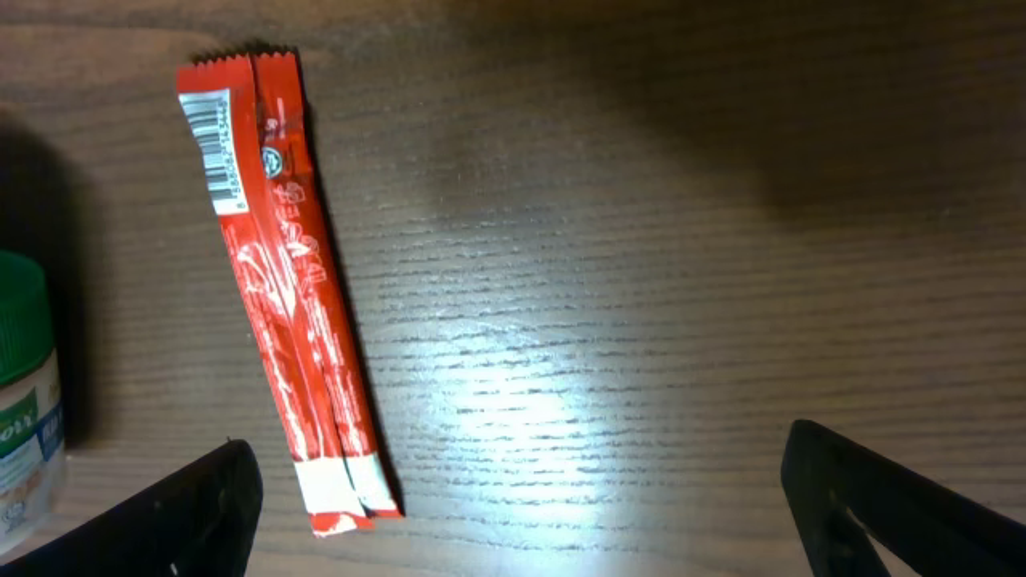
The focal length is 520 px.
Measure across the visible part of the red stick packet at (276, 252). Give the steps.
True span ≈ 15.3 cm
Endpoints: (232, 58), (340, 532)
Span in the image = √((340 − 232)² + (532 − 58)²) = 486 px
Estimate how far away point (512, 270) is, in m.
0.15
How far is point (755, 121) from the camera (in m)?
0.13
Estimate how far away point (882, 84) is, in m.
0.13
